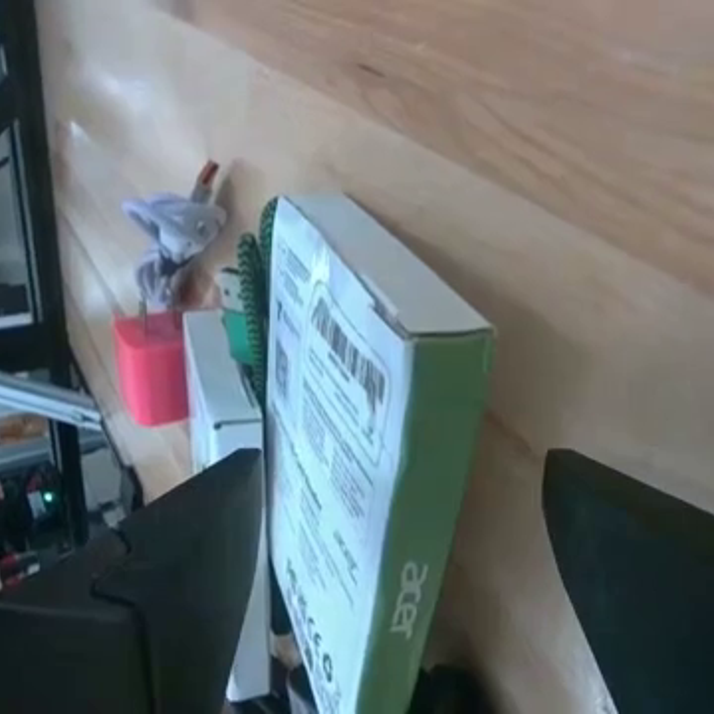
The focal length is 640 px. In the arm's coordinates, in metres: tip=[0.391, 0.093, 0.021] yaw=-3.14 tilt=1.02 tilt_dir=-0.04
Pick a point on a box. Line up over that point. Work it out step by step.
Box: at (377, 336)
Going straight down, the gripper lands at: (404, 470)
Error right in the image ≈ -0.007 m
Error up in the image ≈ 0.022 m
Image right, in the arm's axes = (cos(yaw), sin(yaw)) = (cos(-3.14), sin(-3.14)) = (-1.000, -0.002)
Image up, in the arm's axes = (-sin(yaw), cos(yaw)) = (0.002, -1.000)
Move = error right * image right + error up * image up = -0.007 * (-1.000, -0.002) + 0.022 * (0.002, -1.000) = (0.007, -0.022) m
Goal = tip + move = (0.391, 0.093) + (0.007, -0.022) = (0.398, 0.071) m
Length of the move = sqrt(0.007^2 + (-0.022)^2) = 0.023 m
Lined up before the move (within 0.02 m)? 0.023 >= 0.02, so no
